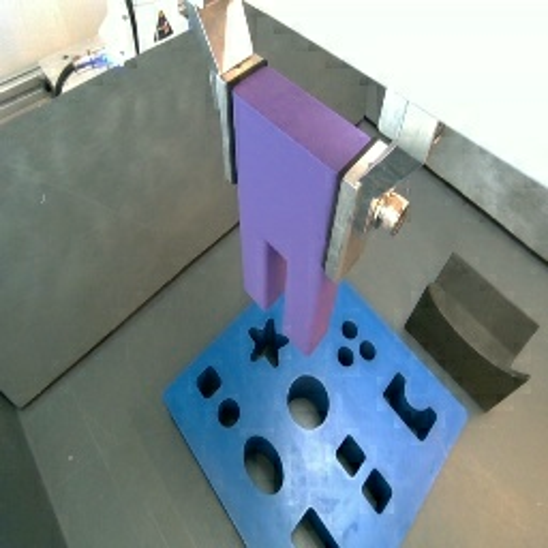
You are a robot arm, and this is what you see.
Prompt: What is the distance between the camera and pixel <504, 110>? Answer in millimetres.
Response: 63 mm

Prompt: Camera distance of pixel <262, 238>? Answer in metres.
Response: 0.167 m

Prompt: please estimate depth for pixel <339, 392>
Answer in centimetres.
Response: 35.3 cm

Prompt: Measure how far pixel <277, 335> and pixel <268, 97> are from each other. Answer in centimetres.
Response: 27.2 cm

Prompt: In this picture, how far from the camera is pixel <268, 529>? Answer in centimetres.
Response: 29.5 cm

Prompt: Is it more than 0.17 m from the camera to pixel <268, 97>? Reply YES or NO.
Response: NO

